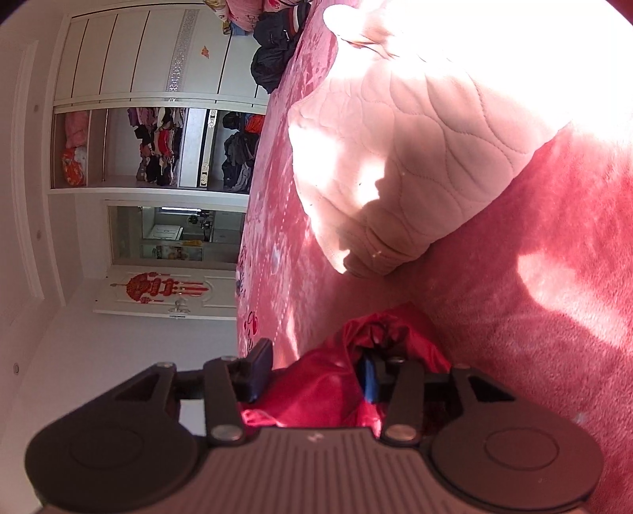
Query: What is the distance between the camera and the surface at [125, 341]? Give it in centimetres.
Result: 207.6 cm from the camera.
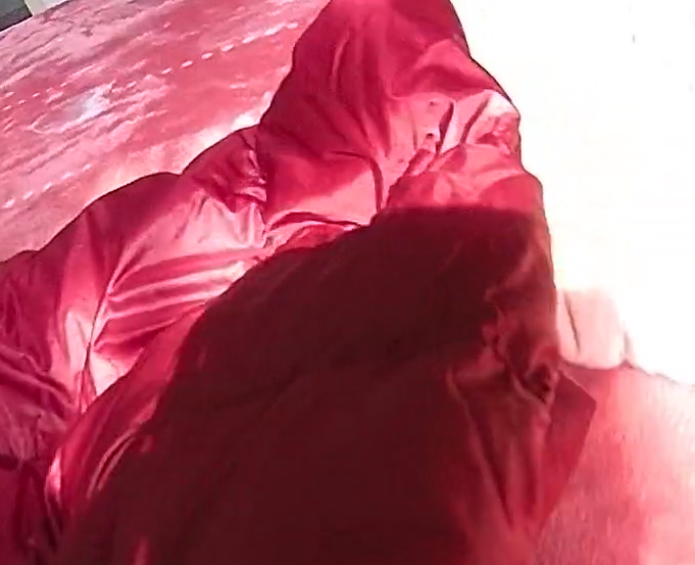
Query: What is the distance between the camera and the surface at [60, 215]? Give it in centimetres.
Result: 41.6 cm from the camera.
